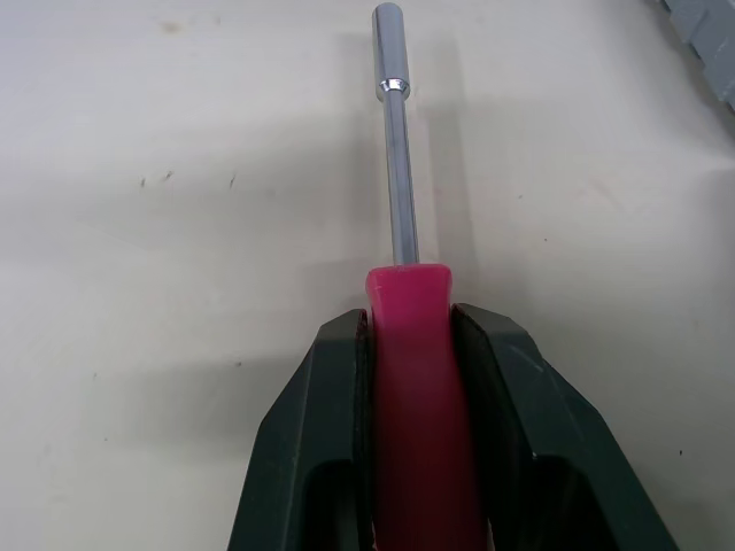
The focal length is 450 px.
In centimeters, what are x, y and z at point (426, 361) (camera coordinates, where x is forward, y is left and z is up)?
(8.4, -1.0, -1.5)

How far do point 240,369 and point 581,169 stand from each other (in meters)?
0.100

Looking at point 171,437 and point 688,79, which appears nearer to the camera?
point 171,437

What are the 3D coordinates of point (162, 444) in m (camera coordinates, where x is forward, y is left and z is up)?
(0.093, 0.044, -0.034)

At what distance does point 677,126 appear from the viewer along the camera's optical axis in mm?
121

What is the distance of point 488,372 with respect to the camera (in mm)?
72

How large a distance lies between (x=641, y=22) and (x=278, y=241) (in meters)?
0.129

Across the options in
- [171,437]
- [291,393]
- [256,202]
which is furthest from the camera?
[256,202]

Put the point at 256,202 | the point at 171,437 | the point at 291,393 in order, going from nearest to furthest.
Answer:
the point at 291,393 → the point at 171,437 → the point at 256,202

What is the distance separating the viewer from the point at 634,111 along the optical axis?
0.123 m

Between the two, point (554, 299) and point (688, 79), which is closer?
point (554, 299)

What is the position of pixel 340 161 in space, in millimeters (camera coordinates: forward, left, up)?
(119, 8, 32)

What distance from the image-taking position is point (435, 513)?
0.073m

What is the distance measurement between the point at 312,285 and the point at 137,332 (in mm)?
42

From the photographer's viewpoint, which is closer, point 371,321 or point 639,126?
point 371,321

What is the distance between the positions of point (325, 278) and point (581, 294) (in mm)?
60

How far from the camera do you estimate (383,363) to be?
0.281 feet

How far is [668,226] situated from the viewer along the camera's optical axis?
111 millimetres

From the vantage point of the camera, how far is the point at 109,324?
104 mm

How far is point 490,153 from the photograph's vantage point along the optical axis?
120 mm

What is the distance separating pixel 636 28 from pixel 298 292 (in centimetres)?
12.9

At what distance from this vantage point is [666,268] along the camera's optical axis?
107 mm

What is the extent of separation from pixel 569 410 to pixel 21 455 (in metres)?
0.107
